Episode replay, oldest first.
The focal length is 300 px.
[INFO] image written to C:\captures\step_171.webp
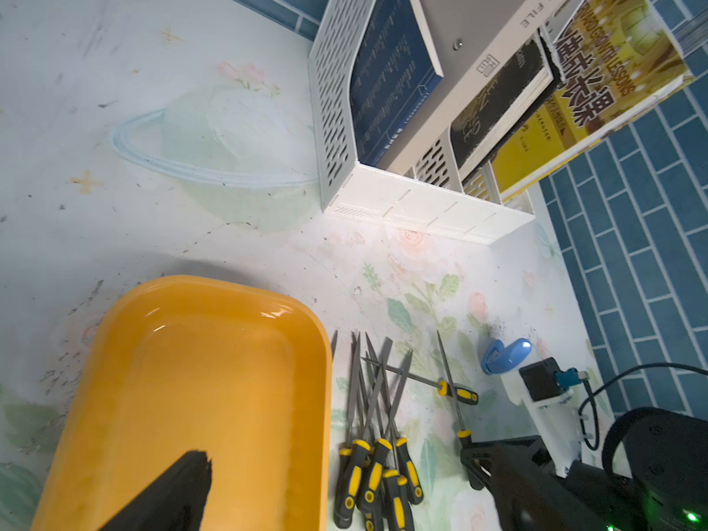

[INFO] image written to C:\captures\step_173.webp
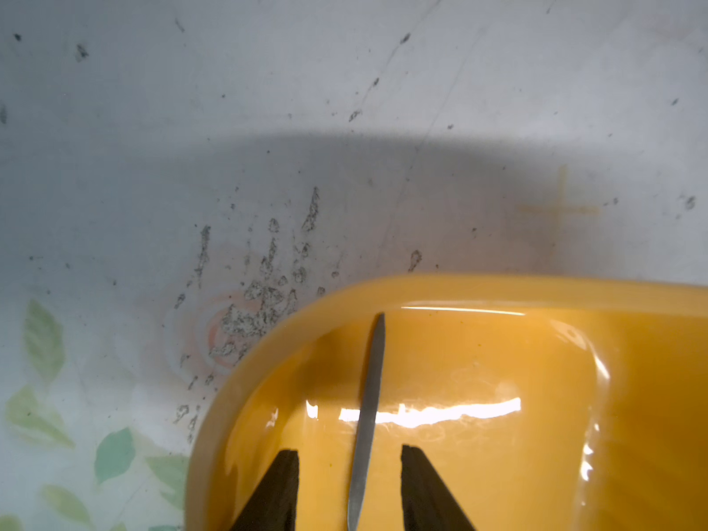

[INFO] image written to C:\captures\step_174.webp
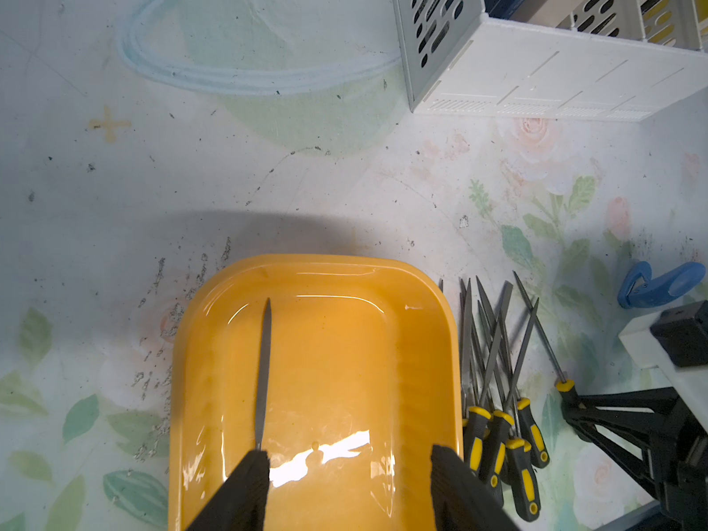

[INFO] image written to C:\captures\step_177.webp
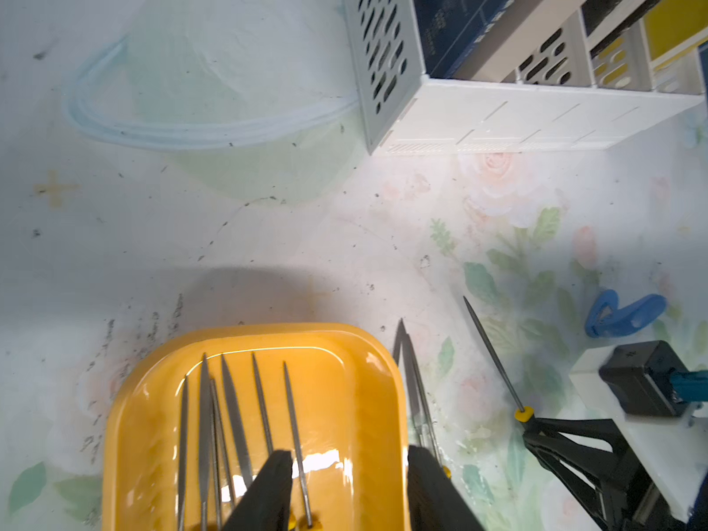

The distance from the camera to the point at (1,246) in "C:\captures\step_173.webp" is 11 cm.
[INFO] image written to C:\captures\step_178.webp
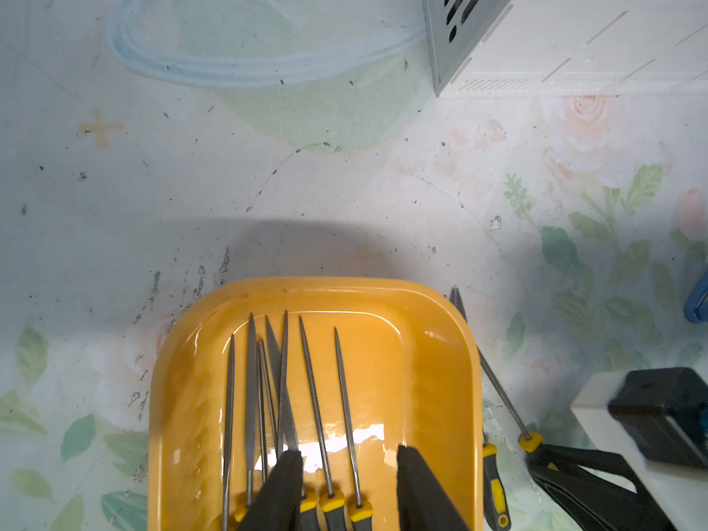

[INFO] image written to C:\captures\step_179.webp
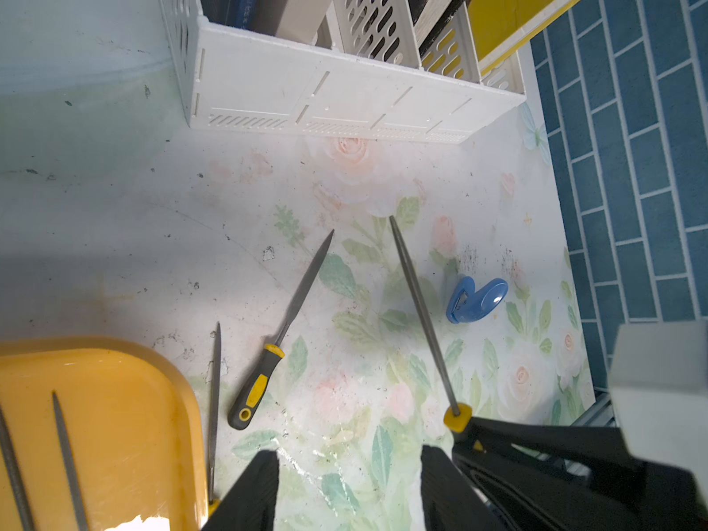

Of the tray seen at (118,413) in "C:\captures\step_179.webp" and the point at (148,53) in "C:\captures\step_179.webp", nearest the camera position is the tray seen at (118,413) in "C:\captures\step_179.webp".
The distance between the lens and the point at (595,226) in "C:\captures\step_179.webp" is 58 cm.
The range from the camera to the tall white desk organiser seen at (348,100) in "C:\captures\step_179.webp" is 25 cm.
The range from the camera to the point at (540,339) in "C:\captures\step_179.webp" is 47 cm.
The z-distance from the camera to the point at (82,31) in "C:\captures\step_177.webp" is 22 cm.
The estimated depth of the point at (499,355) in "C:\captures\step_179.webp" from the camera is 40 cm.
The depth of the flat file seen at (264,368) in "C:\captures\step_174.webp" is 21 cm.
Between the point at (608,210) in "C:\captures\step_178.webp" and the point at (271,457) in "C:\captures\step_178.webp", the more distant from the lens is the point at (608,210) in "C:\captures\step_178.webp".
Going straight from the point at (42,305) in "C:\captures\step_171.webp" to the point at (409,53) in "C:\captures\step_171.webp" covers 36 cm.
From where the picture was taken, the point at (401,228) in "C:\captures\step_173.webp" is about 12 cm away.
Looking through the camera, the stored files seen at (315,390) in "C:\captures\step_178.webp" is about 20 cm away.
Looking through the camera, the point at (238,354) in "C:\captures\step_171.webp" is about 28 cm away.
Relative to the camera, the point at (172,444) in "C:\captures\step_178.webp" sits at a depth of 14 cm.
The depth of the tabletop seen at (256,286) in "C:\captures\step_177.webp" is 23 cm.
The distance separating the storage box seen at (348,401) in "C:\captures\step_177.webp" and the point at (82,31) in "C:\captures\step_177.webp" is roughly 33 cm.
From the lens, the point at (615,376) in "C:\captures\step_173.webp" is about 12 cm away.
